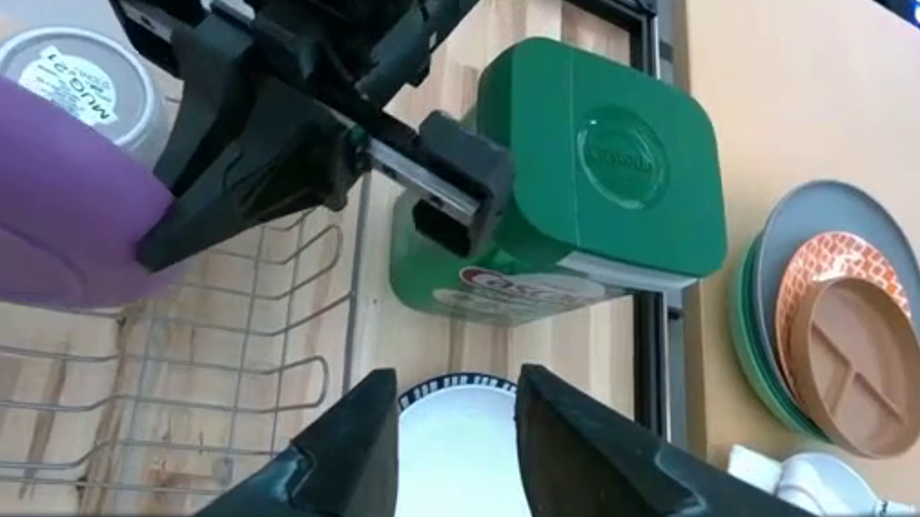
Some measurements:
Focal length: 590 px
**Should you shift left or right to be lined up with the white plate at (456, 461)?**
Hmm, right.

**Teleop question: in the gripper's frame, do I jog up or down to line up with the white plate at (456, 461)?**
The gripper should go down.

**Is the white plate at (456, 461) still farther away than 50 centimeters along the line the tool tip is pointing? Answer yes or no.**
No

